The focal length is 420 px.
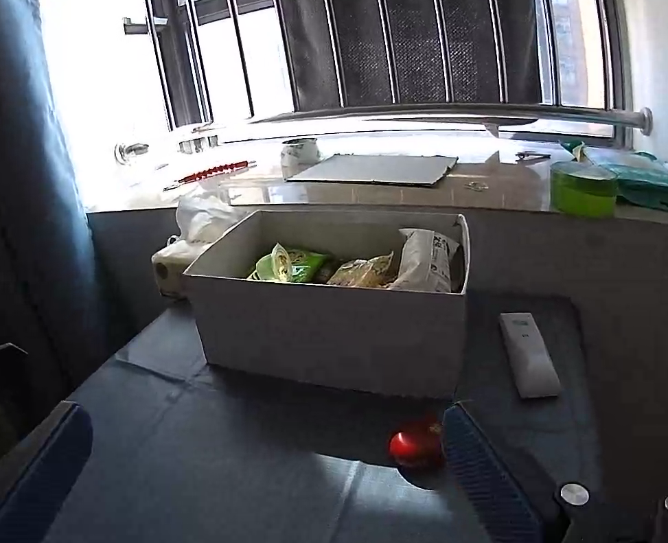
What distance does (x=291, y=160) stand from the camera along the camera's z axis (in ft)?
2.823

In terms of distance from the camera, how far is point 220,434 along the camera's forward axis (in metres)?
0.371

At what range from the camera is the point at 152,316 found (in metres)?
0.804

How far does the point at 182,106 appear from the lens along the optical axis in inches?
44.03

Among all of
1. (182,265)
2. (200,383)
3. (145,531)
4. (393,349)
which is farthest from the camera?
(182,265)

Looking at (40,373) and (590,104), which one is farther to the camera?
(590,104)

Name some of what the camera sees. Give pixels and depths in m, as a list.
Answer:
- box (331, 338): 0.396 m
- red snack (415, 444): 0.317 m

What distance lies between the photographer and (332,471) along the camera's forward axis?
327mm

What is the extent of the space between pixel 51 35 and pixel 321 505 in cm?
89.4

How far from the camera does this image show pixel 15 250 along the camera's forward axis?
2.066 feet

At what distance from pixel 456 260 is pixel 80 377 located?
769 mm

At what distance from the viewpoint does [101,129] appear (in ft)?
2.666

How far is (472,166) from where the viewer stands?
0.720m

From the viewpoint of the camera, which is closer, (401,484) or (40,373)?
(401,484)

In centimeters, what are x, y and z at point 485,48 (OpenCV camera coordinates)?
(35.0, -48.3, 79.8)

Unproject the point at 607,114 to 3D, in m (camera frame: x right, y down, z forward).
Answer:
(0.625, -0.345, 0.754)

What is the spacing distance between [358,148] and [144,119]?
56.0 cm

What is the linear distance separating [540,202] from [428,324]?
307 millimetres
